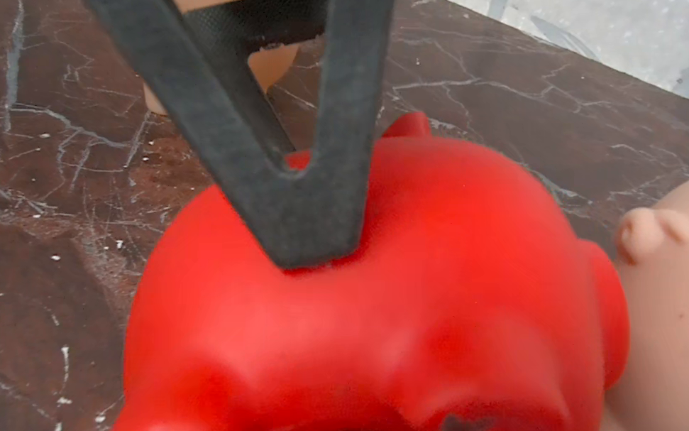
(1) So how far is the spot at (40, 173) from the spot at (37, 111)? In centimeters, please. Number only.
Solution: 6.4
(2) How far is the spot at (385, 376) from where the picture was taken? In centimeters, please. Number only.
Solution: 7.7
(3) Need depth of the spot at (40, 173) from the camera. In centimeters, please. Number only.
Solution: 24.8
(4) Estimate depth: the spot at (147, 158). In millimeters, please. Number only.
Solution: 268
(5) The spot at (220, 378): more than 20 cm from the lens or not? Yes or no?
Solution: no
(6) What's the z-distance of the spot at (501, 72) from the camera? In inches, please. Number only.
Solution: 16.2
